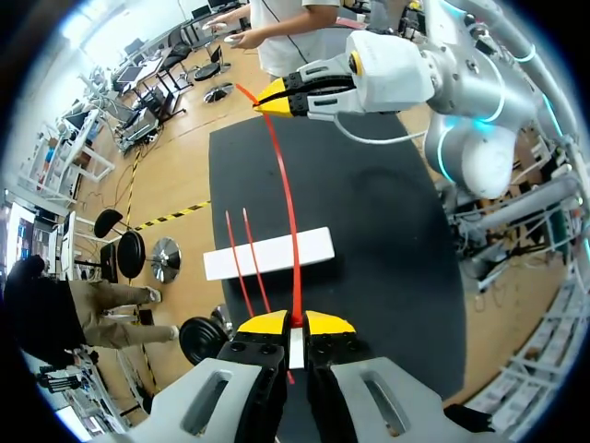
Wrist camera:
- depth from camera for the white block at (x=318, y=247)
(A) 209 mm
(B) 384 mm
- B
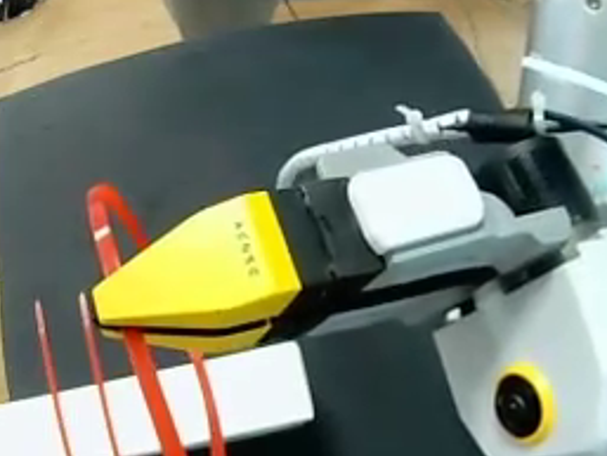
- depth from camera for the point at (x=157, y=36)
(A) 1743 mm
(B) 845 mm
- A
